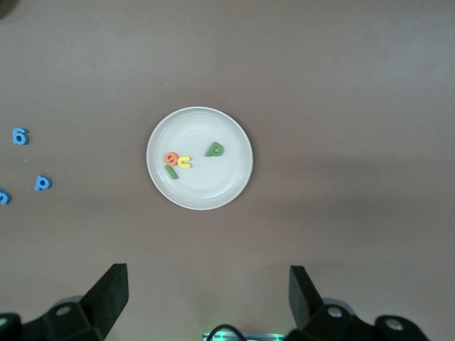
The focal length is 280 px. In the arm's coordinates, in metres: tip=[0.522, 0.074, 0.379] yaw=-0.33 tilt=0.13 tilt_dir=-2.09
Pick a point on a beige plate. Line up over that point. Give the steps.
Beige plate: at (200, 117)
Going straight down, the gripper lands at: (226, 155)
Error right in the picture: about -0.047 m
Error up in the picture: about 0.074 m
Picture right, in the arm's axes = (cos(yaw), sin(yaw)) = (cos(-0.33), sin(-0.33)) = (0.946, -0.324)
Picture up, in the arm's axes = (-sin(yaw), cos(yaw)) = (0.324, 0.946)
Move = error right * picture right + error up * picture up = -0.047 * (0.946, -0.324) + 0.074 * (0.324, 0.946) = (-0.020, 0.085) m
Goal = tip + move = (0.522, 0.074) + (-0.020, 0.085) = (0.502, 0.159) m
Length of the move = sqrt((-0.020)^2 + 0.085^2) = 0.087 m
Lined up before the move (within 0.02 m)? 0.087 >= 0.02, so no
